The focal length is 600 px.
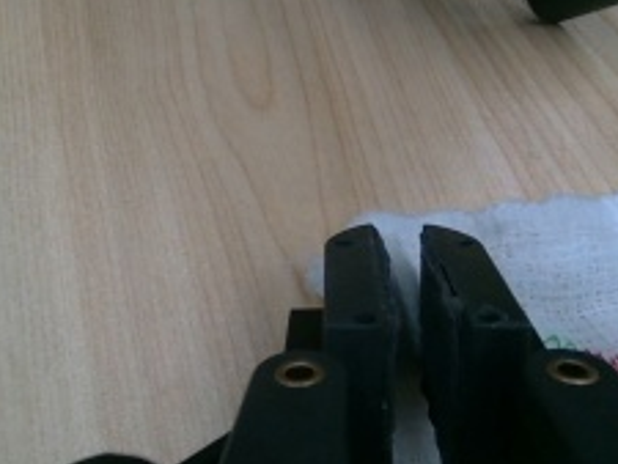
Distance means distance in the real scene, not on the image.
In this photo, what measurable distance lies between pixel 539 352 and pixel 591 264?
0.03 meters

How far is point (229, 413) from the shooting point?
104 mm

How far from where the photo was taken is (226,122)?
0.13 meters

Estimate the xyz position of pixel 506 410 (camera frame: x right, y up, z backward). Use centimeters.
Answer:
(2.5, -2.3, -7.4)

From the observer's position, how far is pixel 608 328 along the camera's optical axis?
0.306ft

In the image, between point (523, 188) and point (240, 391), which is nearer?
point (240, 391)

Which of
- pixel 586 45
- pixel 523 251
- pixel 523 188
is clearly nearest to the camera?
pixel 523 251

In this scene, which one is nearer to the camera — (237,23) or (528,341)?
(528,341)

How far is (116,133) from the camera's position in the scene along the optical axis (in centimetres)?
13.0

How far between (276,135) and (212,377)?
0.05 metres

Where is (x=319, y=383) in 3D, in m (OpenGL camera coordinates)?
(0.001, -0.017, -0.068)

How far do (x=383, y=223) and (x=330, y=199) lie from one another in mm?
12

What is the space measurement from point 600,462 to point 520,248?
0.165ft

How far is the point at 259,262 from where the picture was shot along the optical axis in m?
0.12

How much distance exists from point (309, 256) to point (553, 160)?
0.195 feet

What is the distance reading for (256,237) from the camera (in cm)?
11.9

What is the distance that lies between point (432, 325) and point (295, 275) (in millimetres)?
37

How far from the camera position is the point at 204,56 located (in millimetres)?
140

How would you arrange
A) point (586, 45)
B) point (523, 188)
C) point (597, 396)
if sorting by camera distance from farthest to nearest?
point (586, 45), point (523, 188), point (597, 396)

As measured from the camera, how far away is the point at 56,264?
0.12 meters

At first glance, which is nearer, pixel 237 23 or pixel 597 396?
pixel 597 396

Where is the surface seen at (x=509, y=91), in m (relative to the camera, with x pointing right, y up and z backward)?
(0.048, 0.033, -0.138)

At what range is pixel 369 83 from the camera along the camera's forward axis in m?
0.14
